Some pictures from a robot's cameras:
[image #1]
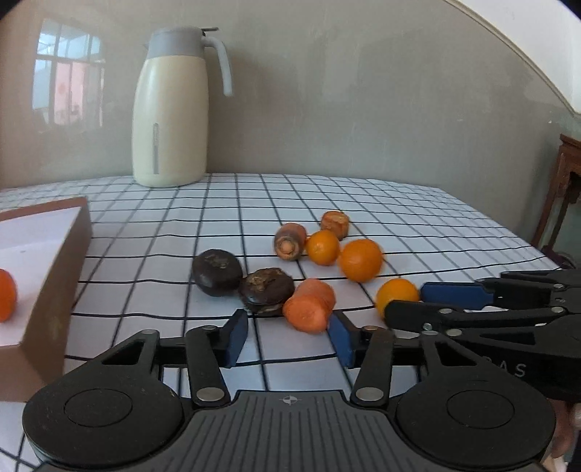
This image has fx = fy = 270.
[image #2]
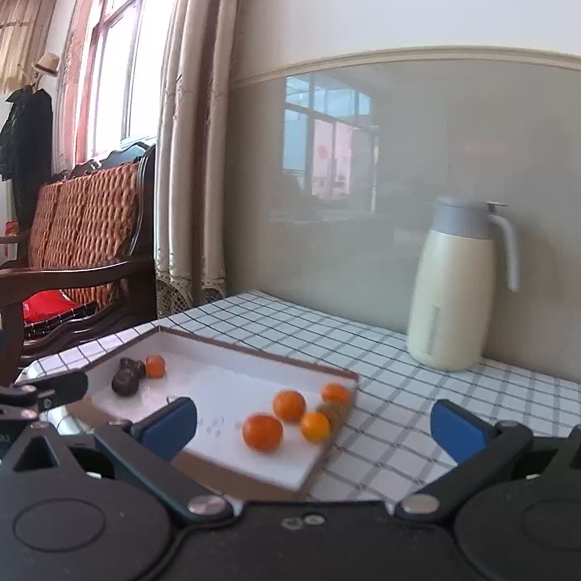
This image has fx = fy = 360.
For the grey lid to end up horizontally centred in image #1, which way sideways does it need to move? right
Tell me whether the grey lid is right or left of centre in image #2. right
